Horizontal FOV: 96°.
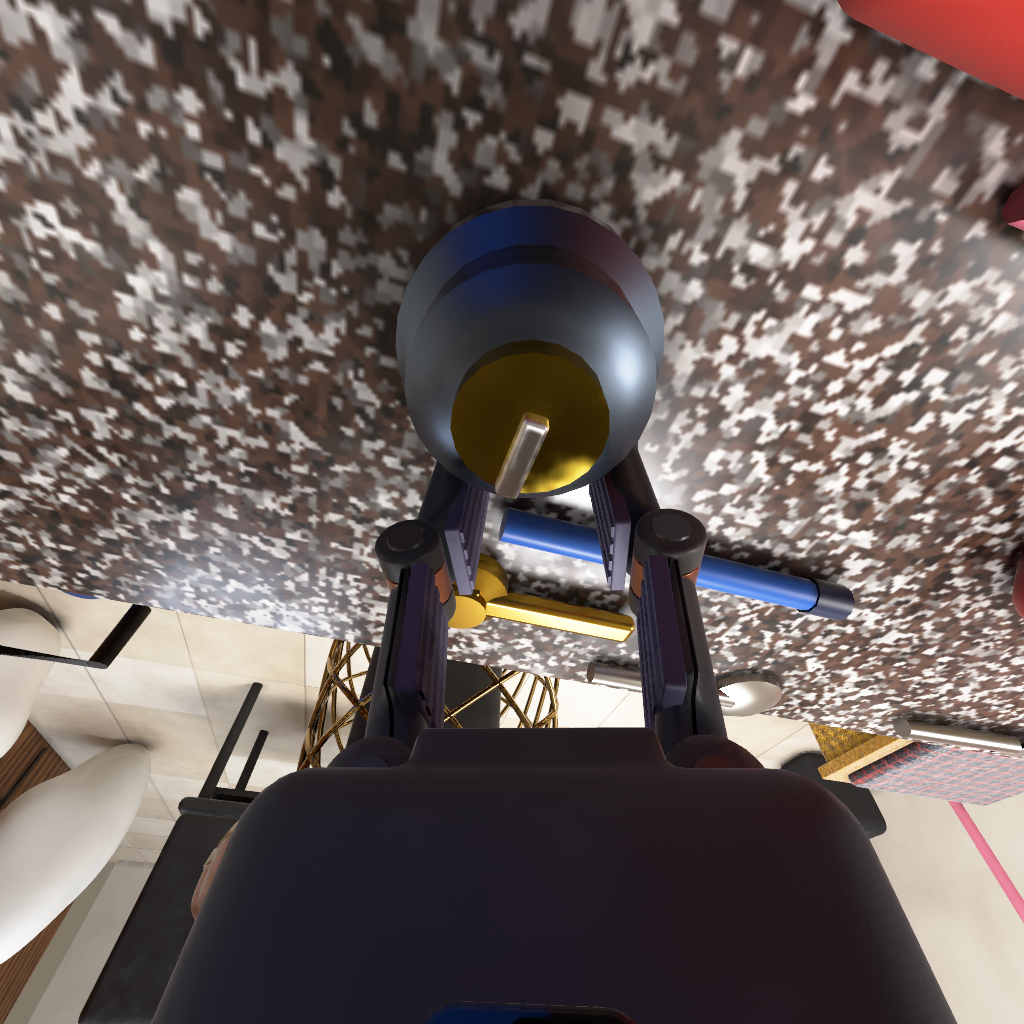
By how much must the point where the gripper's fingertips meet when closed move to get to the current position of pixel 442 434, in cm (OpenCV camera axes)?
(-2.2, -1.0, -4.1)

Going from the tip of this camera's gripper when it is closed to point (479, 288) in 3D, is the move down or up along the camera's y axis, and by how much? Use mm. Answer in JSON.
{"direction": "up", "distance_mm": 33}

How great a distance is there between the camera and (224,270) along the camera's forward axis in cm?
11.3

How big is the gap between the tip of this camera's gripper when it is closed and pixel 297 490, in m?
0.084

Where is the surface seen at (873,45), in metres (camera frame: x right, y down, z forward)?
(0.067, -0.087, 0.086)

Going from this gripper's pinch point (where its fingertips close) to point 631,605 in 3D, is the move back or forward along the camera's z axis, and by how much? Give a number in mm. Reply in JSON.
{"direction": "back", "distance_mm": 23}

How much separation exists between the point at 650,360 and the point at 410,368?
47 millimetres

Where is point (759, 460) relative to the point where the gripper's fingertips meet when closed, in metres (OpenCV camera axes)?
(0.071, -0.010, 0.010)

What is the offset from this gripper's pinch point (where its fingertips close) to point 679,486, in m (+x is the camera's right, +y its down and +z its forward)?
(0.048, -0.002, 0.017)

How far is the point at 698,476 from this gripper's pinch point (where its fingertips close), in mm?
55

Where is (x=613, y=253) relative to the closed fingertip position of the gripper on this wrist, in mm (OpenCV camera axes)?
(13, -47, -42)

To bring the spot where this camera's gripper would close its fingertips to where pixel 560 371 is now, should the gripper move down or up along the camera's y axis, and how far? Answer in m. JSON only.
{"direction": "up", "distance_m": 0.018}

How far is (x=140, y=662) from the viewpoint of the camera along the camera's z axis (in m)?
1.908

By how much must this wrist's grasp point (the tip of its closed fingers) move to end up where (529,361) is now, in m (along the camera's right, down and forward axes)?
(-0.005, -0.019, -0.058)

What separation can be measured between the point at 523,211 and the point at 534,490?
5.5cm

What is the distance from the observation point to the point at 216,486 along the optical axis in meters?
0.158

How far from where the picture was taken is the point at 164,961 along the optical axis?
1.322m

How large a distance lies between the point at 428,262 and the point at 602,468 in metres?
0.058

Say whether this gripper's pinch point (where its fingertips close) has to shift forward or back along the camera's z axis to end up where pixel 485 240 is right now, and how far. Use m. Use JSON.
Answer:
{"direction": "back", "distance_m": 0.044}

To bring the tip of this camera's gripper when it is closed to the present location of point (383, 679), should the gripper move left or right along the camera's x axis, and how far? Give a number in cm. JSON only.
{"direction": "left", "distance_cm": 3.0}
